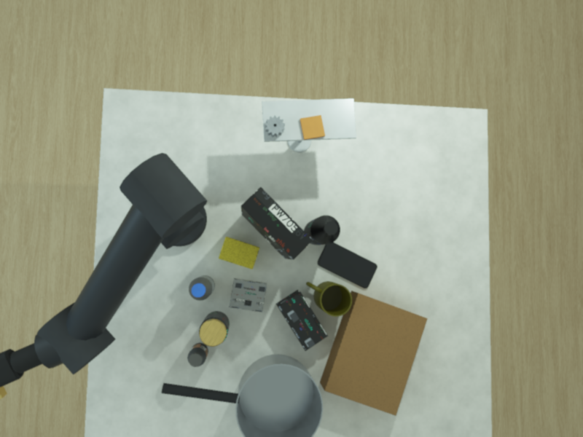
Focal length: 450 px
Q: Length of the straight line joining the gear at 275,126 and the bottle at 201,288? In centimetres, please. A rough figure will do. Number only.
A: 39
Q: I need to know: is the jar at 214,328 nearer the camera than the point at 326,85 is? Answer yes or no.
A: yes
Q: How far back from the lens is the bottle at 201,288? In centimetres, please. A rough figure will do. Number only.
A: 100
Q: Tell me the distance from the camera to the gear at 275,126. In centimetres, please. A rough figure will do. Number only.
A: 100
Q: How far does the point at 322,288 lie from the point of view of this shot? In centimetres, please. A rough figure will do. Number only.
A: 110
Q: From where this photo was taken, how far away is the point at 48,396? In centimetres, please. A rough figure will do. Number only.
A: 175
